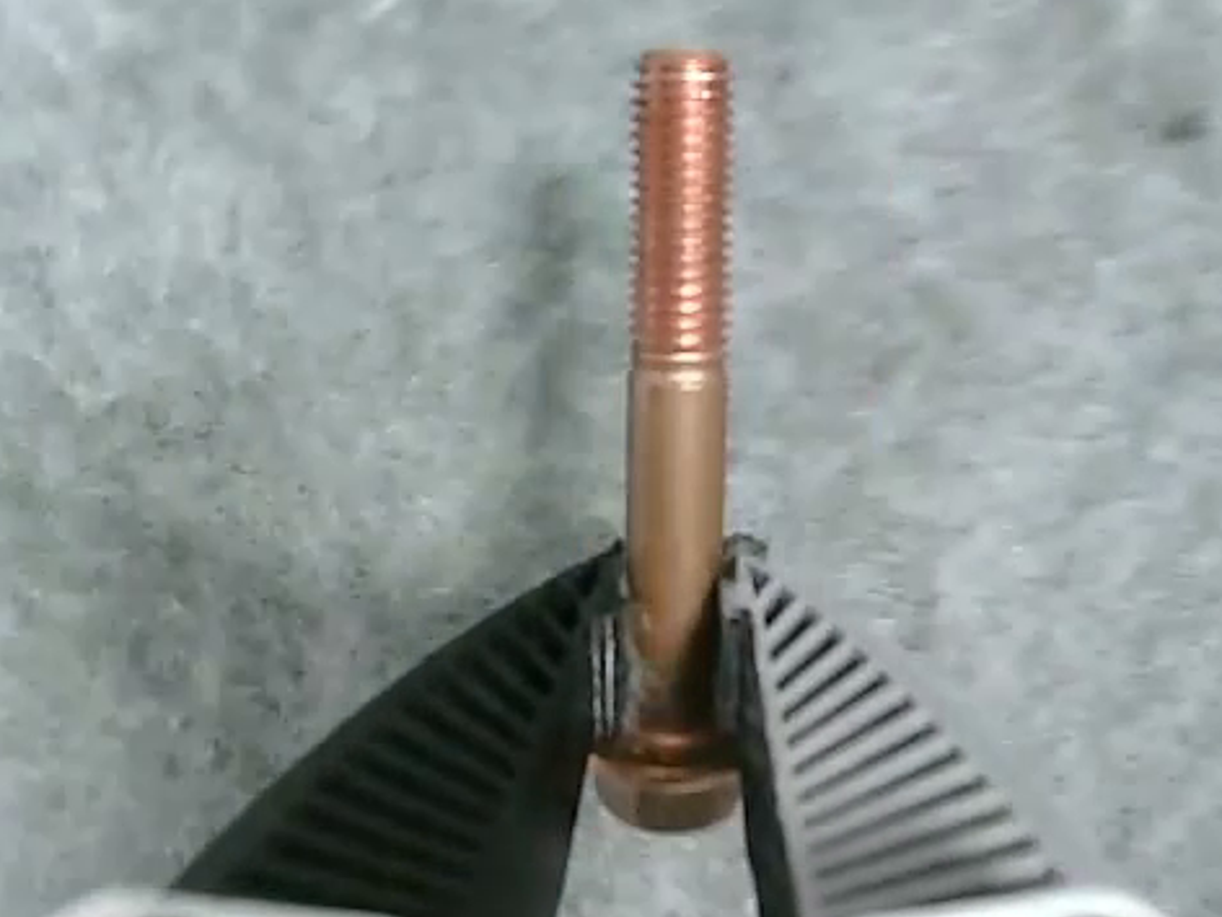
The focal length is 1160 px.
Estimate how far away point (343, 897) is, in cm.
8.3
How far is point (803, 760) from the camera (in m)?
0.095
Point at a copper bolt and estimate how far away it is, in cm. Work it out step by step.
Position in the image: (677, 387)
Edges: (665, 50), (665, 830)
Size in the image = 830 − 50 = 780 px
Physical size ≈ 8.1 cm
Distance = focal length × physical size ÷ size in the image = 1160 × 8.1 ÷ 780 = 12.0 cm
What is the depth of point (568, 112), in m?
0.146
